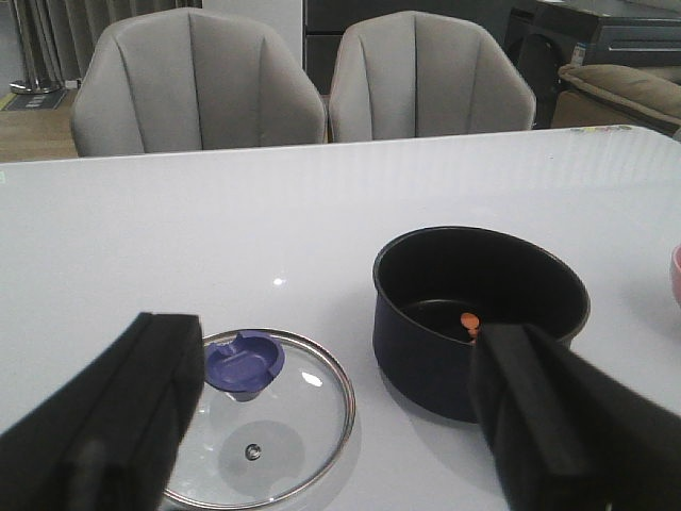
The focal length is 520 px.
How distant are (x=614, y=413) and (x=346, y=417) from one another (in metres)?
0.358

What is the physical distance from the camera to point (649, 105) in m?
1.564

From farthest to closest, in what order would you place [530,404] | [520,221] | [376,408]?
[520,221] > [376,408] > [530,404]

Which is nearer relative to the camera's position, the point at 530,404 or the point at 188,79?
the point at 530,404

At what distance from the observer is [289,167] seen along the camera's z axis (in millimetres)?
837

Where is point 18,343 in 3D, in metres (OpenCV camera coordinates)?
(-0.290, 0.098, 0.477)

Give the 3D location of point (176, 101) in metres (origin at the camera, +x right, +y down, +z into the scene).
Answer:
(-0.336, -0.270, 1.076)

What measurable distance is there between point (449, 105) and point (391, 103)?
5.58 inches

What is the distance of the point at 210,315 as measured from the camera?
0.517 meters

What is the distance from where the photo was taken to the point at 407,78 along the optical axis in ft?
3.966

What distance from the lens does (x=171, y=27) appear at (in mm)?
1054

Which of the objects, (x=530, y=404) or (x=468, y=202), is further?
(x=468, y=202)

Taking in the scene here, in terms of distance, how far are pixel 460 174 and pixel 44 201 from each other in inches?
23.71

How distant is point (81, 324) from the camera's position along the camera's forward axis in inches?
19.79

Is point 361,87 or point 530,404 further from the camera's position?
point 361,87

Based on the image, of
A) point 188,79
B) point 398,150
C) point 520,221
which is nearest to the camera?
point 520,221

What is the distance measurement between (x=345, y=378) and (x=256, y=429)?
83 millimetres

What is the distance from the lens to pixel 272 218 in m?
0.691

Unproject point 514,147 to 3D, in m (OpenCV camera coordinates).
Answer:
(0.311, -0.156, 0.945)

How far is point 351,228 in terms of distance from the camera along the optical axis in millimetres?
678

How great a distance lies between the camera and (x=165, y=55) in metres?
1.051

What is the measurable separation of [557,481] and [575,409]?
12 mm

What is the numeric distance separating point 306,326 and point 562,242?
36.3 cm
